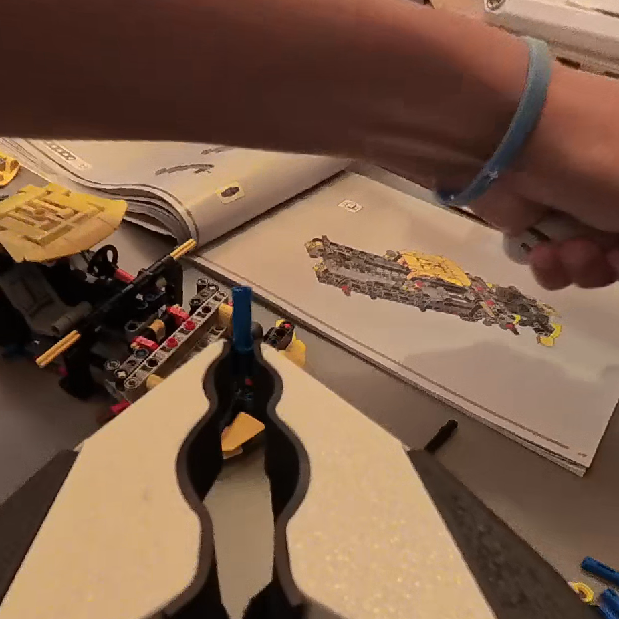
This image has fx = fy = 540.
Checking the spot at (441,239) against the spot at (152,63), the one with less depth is the spot at (152,63).
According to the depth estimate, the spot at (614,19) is 35 centimeters from the camera.
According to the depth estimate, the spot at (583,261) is 26 centimeters from the camera.
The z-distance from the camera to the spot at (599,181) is 23 centimeters.
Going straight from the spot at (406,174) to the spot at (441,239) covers 18 centimeters.
